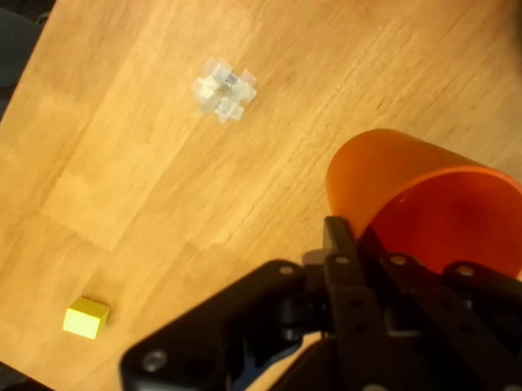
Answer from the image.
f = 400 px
Can you tell whether the yellow cube is broader than 8 centimetres? (Y/N) N
